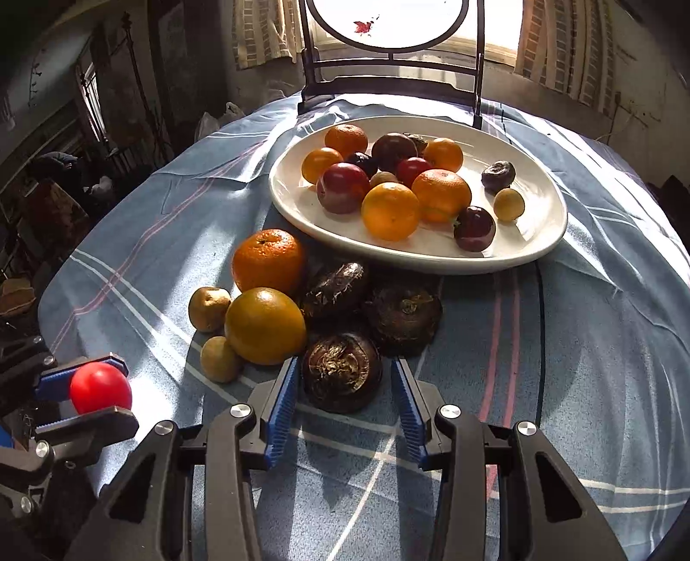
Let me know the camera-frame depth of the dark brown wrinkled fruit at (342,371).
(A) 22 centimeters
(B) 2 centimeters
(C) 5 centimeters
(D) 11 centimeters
D
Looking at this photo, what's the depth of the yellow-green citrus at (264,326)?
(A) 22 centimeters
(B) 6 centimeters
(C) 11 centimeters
C
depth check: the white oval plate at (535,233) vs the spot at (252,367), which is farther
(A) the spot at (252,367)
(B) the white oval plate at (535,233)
B
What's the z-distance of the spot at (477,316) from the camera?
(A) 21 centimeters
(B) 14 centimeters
B
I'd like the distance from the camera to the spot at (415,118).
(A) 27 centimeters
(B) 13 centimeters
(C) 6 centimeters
A
